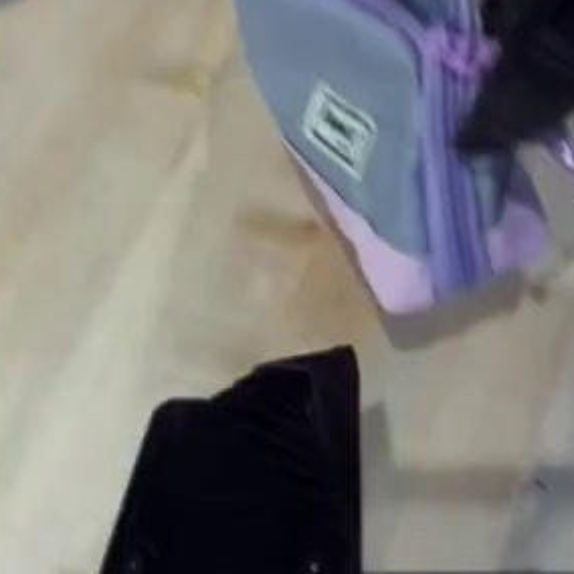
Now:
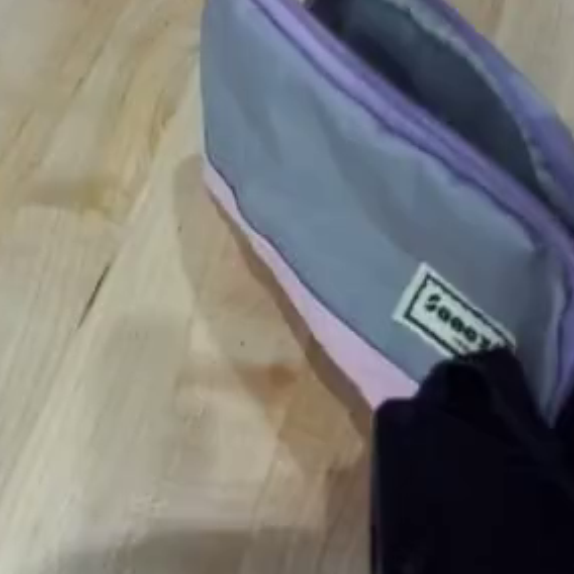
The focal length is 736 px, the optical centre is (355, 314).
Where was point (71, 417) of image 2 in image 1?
[156, 242]
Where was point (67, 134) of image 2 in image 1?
[174, 27]
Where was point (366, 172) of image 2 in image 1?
[329, 56]
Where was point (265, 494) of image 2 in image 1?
[286, 312]
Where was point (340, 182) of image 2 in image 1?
[316, 64]
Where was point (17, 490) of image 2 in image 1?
[114, 288]
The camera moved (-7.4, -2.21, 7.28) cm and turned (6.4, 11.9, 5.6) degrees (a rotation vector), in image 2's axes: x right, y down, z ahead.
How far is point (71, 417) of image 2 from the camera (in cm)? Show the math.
Same point in image 1: (156, 242)
Lens distortion: small
Corrected for the turn = (156, 242) rotated by (-6.4, -11.9, -5.6) degrees = (-22, 351)
Disparity in x = -22 - 71 = -93 px
Pixels from centre = -22 - 355 = -377 px
Depth = (focal length × move right - pixels from centre × move ahead) / disparity = (736 × (-7.4) - (-377) × 7.28) / (-93) = (-5446.4 - (-2744.56)) / (-93) = -2701.84 / (-93) = 29.1 cm
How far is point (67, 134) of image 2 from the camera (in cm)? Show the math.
Same point in image 1: (174, 27)
Lens distortion: small
Corrected for the turn = (174, 27) rotated by (-6.4, -11.9, -5.6) degrees = (-14, 127)
Disparity in x = -14 - 67 = -81 px
Pixels from centre = -14 - 355 = -369 px
Depth = (focal length × move right - pixels from centre × move ahead) / disparity = (736 × (-7.4) - (-369) × 7.28) / (-81) = (-5446.4 - (-2686.32)) / (-81) = -2760.08 / (-81) = 34.1 cm
